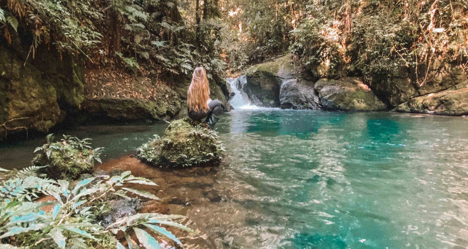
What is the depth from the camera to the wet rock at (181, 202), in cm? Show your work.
Opposite edges: (168, 201), (191, 204)
Real span parallel to the image plane ≈ 31.3 cm
Span in pixels = √((191 − 168)² + (204 − 201)²) = 23 px
Focal length ≈ 220 px
Depth = focal length × real span / span in pixels = 220 × 31.3 / 23 = 299.4 cm
